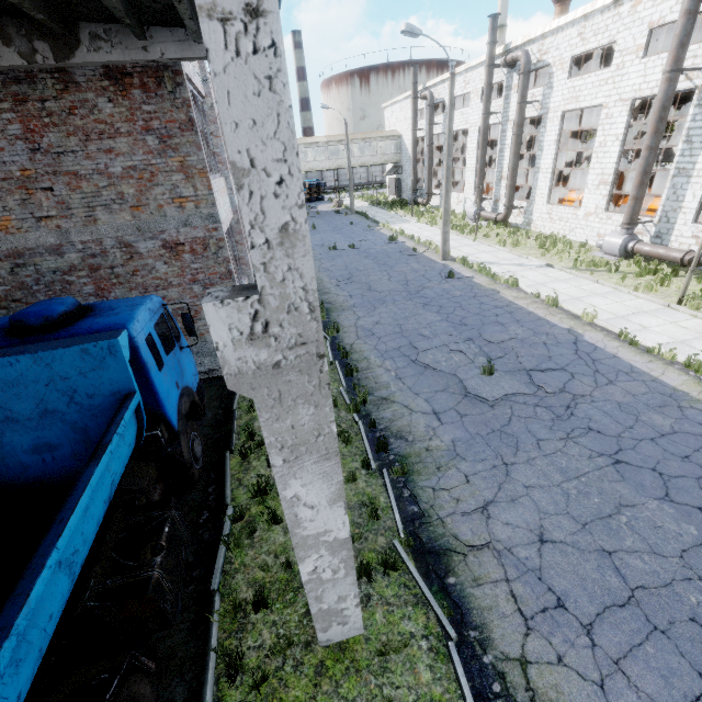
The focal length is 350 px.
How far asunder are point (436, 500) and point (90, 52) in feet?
34.6

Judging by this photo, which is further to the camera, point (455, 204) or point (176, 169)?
point (455, 204)

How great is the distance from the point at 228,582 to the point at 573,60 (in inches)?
1109

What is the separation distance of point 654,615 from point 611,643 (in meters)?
0.78

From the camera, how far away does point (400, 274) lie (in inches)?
725

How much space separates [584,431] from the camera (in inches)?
300

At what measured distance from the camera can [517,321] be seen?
12.5 m

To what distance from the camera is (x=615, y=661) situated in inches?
168

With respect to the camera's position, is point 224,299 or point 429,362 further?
point 429,362

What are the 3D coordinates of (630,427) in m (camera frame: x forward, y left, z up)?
(7.62, -6.06, -1.65)

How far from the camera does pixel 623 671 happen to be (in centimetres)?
418

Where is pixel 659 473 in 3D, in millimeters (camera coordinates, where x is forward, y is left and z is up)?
(6543, -5756, -2280)

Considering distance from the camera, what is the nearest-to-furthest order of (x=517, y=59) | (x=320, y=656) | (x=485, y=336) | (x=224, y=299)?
(x=224, y=299) → (x=320, y=656) → (x=485, y=336) → (x=517, y=59)

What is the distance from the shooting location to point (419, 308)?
46.8 feet

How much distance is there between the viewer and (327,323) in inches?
543

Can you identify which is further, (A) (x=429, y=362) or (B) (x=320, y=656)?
(A) (x=429, y=362)

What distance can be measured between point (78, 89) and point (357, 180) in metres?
65.4

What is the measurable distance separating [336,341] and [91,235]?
24.1ft

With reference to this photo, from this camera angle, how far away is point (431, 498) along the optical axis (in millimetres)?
6469

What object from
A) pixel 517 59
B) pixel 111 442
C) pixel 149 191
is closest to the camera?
pixel 111 442

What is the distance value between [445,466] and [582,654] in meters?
3.23

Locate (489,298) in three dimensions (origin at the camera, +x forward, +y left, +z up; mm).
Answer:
(14562, -5757, 2162)

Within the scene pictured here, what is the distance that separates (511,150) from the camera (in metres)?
23.6
